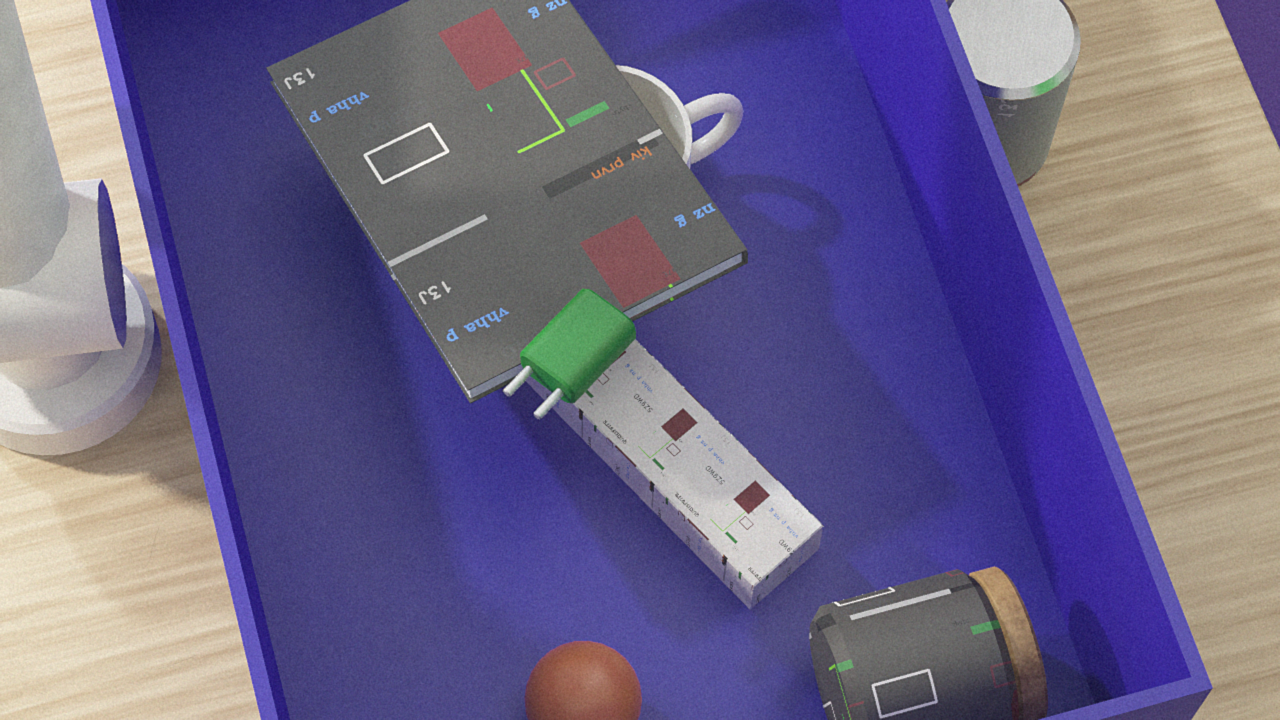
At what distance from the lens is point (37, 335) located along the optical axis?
4.278 ft

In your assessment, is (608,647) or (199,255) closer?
(608,647)

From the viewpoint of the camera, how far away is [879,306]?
143.9 centimetres

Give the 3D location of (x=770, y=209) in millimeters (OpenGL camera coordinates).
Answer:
(70, 81, -1462)

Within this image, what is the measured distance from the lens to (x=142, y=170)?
1.28m

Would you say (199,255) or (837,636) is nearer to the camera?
(837,636)

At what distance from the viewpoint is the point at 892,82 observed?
143.6 cm

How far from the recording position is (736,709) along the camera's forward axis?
134.6cm

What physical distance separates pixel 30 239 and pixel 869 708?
0.45 metres

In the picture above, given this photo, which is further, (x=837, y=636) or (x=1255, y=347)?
(x=1255, y=347)

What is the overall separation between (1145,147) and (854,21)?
17.3 cm

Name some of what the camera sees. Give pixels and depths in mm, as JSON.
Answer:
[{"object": "charger", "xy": [575, 349], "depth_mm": 1281}, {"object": "ball", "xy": [583, 685], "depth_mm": 1291}]

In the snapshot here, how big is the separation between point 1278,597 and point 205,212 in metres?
0.60

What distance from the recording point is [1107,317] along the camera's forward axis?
1441 millimetres

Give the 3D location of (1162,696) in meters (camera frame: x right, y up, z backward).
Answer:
(0.226, -0.146, -1.177)

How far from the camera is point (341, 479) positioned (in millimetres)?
1394

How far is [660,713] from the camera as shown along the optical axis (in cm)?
134.4

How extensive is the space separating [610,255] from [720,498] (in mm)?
134
